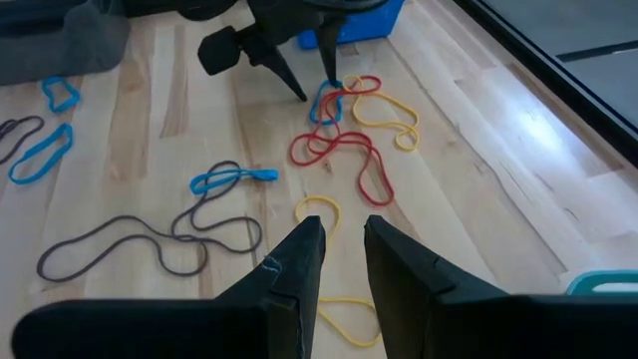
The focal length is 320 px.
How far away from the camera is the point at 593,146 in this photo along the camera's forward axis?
316mm

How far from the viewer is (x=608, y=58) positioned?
1.694 metres

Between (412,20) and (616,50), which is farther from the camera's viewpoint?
(616,50)

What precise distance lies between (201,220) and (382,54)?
0.991ft

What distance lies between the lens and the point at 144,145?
338mm

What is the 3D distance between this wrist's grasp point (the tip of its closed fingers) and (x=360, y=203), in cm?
18.0

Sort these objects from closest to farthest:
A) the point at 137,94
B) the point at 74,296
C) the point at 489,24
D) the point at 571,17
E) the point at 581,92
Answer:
the point at 74,296 → the point at 581,92 → the point at 137,94 → the point at 489,24 → the point at 571,17

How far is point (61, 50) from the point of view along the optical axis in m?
0.388

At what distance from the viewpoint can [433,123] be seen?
13.48 inches

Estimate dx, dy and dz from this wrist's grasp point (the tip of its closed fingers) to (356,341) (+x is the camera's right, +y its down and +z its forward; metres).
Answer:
(0.016, 0.095, 0.113)

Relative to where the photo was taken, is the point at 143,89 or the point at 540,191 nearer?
the point at 540,191

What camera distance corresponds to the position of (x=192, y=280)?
251 millimetres

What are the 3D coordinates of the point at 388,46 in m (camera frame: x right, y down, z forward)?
(0.094, -0.173, 0.428)

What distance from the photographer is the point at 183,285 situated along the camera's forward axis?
0.249 metres

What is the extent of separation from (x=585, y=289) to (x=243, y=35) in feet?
1.072

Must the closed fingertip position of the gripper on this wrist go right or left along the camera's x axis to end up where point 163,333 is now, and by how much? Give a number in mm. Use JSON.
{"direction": "left", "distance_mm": 27}

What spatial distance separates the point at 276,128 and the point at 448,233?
19.7 cm

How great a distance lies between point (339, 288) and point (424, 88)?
0.829 feet

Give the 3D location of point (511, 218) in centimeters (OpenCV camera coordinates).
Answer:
(16.5, 3.6, 27.3)

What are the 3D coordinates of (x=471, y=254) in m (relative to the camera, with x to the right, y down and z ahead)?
(0.122, 0.062, 0.256)

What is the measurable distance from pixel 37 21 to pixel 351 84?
0.456 m

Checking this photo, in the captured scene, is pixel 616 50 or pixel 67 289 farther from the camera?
pixel 616 50

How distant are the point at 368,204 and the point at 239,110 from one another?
7.21 inches

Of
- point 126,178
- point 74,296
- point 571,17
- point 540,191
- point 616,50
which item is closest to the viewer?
point 74,296

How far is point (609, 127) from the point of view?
1.039 ft

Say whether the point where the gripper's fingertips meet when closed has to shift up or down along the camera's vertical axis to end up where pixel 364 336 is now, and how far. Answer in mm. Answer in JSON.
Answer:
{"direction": "down", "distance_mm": 92}

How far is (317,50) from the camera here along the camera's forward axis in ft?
1.404
